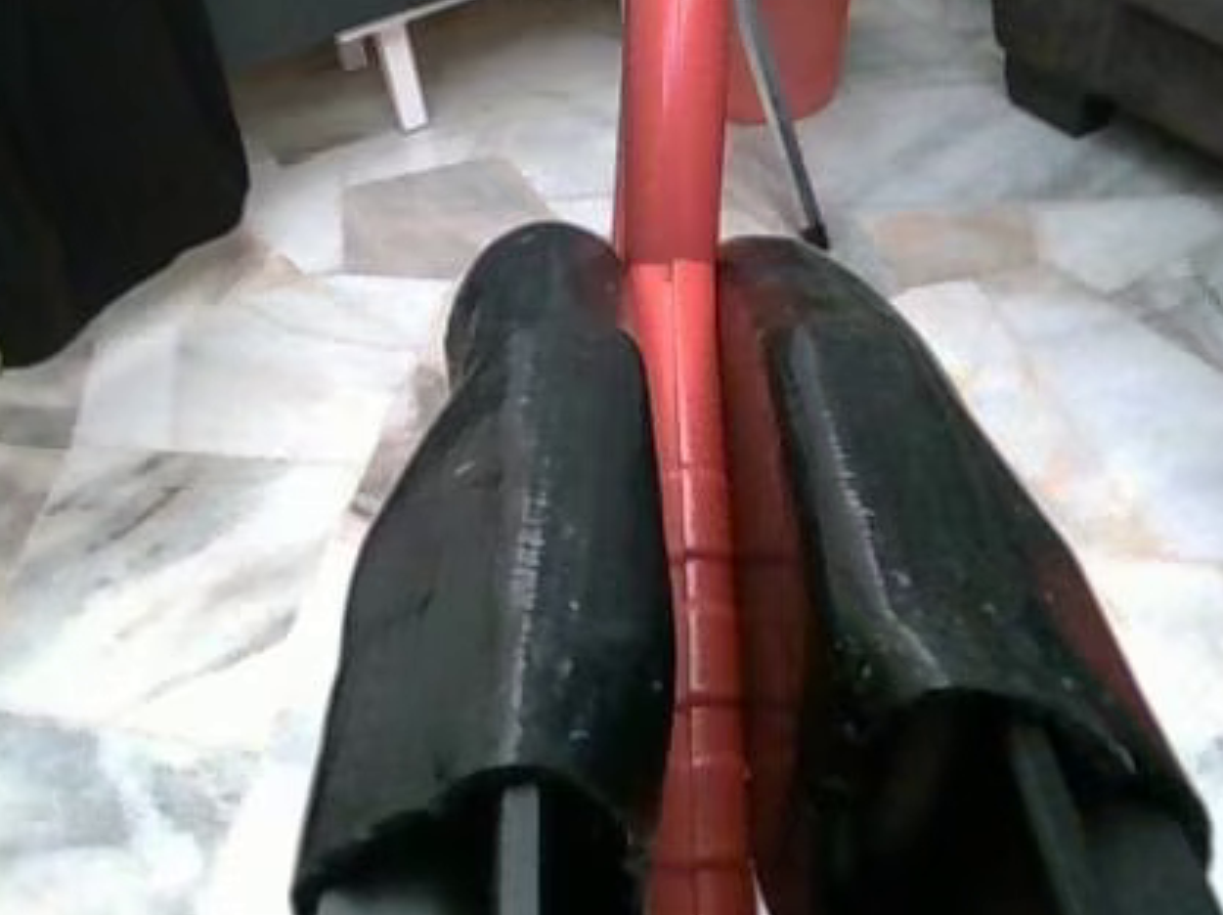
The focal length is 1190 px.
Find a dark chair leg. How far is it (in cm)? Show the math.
Location: (1060, 101)
Edges: (1006, 71), (1100, 124)
Apparent span = √((1100 - 1006)² + (124 - 71)²) = 108 px
True span ≈ 12.0 cm
Depth = focal length · true span / apparent span = 1190 · 12.0 / 108 = 132.2 cm
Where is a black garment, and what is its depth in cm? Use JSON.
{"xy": [4, 4], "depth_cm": 104.1}
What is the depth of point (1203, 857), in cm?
6.0
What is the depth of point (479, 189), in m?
1.48
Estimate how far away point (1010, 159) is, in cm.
132.1
